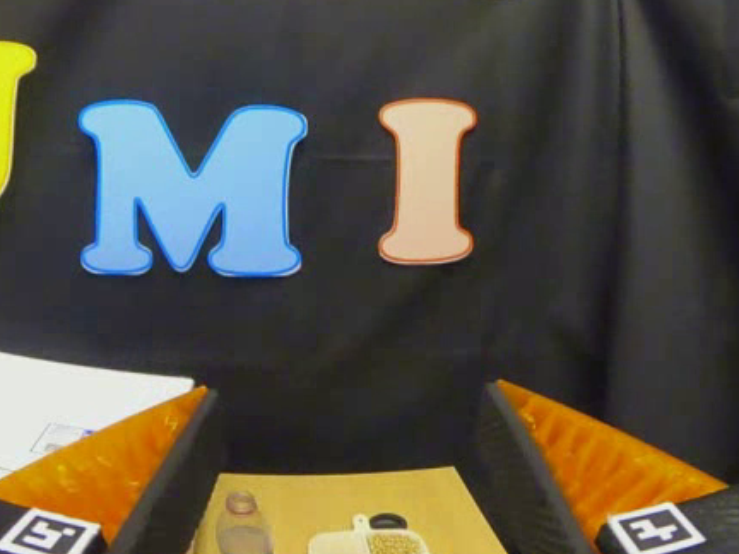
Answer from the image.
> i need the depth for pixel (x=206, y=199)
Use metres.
About 0.774 m from the camera.
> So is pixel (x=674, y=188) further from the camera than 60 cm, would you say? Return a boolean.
true
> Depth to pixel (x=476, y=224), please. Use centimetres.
The depth is 89.8 cm.
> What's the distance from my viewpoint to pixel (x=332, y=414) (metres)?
I'd say 0.877 m.
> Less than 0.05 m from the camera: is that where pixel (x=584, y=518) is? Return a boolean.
false
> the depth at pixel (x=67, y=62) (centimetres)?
Maybe 65.7 cm.
